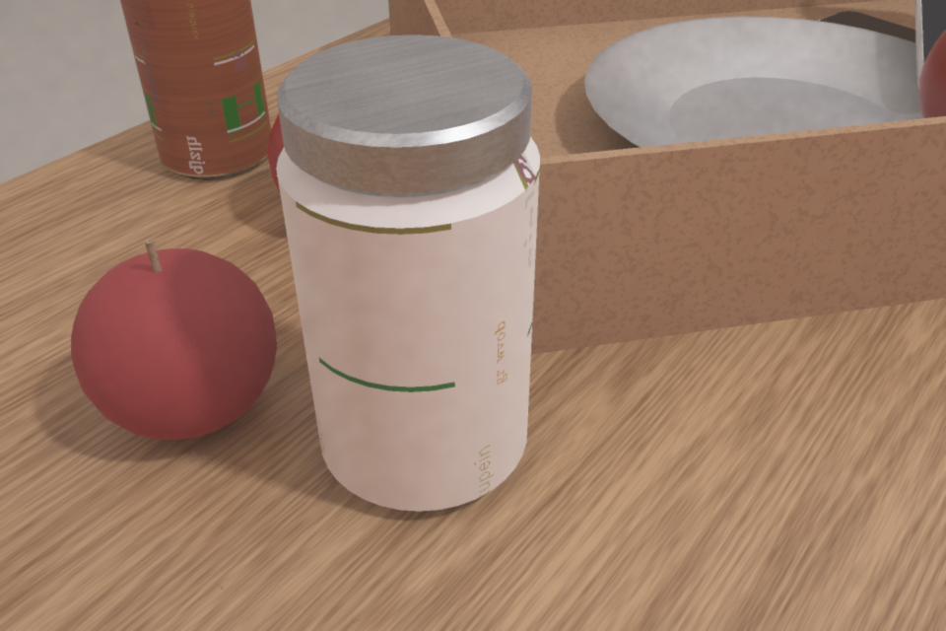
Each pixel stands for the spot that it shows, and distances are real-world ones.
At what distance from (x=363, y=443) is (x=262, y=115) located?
22.1 centimetres

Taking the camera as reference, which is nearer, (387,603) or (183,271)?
(387,603)

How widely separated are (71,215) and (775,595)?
1.045 ft

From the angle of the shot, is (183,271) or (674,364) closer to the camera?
(183,271)

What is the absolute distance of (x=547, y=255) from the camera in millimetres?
287

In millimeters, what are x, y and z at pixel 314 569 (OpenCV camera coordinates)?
(-43, 69, 242)

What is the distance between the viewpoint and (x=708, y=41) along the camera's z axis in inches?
19.29

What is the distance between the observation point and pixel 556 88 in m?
0.479

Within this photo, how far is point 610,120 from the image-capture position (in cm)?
39.9

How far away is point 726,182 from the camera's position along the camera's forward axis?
0.929 feet

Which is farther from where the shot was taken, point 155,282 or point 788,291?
point 788,291

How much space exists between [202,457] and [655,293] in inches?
6.25

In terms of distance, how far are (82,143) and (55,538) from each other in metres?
1.800

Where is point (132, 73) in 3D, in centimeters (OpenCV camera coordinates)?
(-82.1, -58.3, 213.7)

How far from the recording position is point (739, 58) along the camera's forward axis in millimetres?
486

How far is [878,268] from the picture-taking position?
1.049 ft

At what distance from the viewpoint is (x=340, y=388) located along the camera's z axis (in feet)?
0.753

